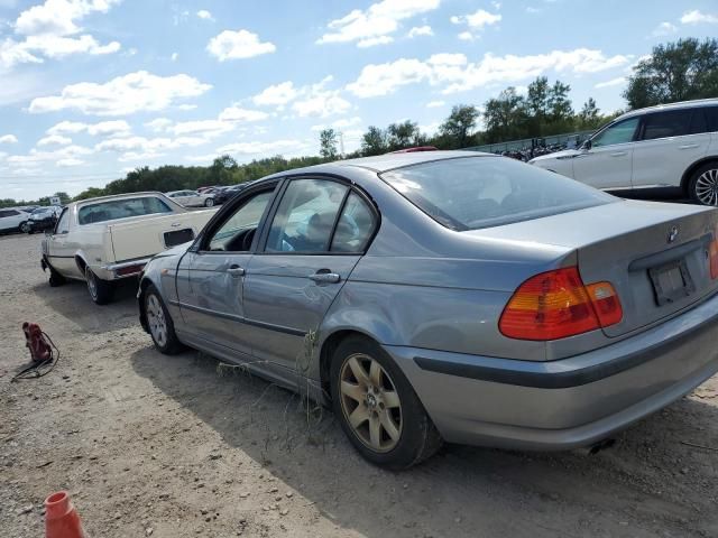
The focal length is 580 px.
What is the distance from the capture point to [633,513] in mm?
2422

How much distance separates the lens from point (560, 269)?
7.31 feet

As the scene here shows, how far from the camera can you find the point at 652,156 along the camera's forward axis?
8.98m

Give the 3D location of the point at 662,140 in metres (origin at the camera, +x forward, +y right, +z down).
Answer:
(8.85, 4.64, -1.97)

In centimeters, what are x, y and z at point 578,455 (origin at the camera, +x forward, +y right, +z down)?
(293, 111, 95)

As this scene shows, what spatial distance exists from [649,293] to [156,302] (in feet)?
13.9

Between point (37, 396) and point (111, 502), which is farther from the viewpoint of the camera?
point (37, 396)

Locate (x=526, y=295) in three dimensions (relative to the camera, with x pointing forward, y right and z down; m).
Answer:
(2.25, 0.65, 0.10)

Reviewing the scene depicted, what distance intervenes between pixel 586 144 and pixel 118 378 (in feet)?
27.6

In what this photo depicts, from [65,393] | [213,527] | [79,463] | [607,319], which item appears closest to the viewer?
[607,319]

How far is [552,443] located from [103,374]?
4240 millimetres

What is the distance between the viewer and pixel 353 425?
122 inches

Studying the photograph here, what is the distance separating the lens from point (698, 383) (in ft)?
8.63

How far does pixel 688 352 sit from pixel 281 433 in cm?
230

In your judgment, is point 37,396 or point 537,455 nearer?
point 537,455

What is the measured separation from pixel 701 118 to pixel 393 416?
7937 millimetres

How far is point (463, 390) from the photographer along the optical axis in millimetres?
2439

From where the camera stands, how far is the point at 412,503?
2.69 m

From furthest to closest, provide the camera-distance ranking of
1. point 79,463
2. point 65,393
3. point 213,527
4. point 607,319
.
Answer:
point 65,393 > point 79,463 > point 213,527 > point 607,319

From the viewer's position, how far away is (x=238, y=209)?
14.1ft

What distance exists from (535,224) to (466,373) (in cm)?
79

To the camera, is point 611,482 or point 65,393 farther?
point 65,393

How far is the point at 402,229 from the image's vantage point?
110 inches
